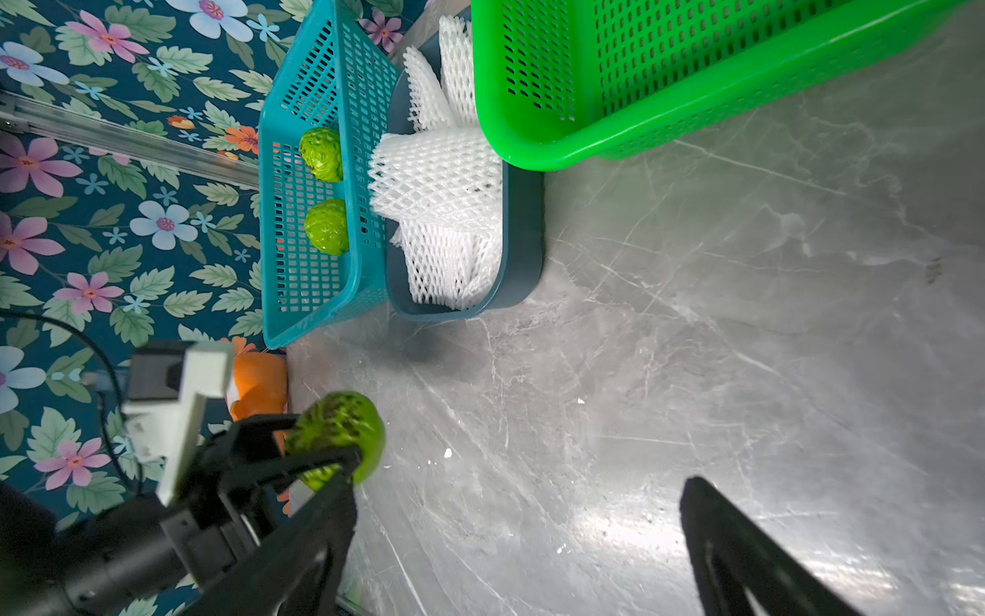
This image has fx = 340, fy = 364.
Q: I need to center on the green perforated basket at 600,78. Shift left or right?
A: right
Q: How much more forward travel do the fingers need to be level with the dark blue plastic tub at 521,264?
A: approximately 7.8 in
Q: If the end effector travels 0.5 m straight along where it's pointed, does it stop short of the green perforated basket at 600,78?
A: no
